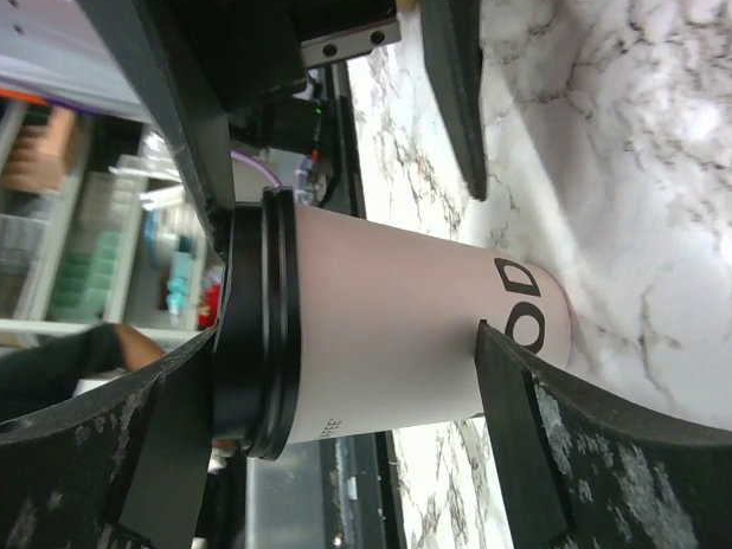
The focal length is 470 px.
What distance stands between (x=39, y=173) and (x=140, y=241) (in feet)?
1.884

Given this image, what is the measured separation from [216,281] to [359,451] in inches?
82.75

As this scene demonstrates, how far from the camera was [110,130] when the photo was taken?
2.754m

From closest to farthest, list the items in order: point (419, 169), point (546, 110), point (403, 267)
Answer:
1. point (403, 267)
2. point (546, 110)
3. point (419, 169)

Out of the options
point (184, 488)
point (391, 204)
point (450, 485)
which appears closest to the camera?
point (184, 488)

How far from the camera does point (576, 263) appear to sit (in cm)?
17.1

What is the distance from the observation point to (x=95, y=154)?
2665mm

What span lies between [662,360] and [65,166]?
109.06 inches

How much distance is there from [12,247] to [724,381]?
2640mm

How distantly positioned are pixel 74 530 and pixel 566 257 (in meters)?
0.167

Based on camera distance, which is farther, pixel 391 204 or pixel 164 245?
pixel 164 245

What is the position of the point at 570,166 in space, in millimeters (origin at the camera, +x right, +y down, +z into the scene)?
(79, -42, 179)

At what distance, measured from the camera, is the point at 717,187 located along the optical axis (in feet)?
0.413

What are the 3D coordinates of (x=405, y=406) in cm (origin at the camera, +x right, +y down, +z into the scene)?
(1.2, 4.1, 14.3)

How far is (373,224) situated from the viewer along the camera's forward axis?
6.12 inches

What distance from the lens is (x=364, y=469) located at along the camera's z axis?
343 mm

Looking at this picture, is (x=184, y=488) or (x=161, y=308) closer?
(x=184, y=488)

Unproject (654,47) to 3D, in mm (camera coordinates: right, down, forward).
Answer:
(94, -74, 149)

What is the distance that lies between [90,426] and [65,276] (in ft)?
8.240

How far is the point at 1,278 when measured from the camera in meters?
2.047

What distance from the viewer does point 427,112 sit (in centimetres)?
30.2

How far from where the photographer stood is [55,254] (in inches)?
83.74

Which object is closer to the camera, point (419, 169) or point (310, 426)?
point (310, 426)
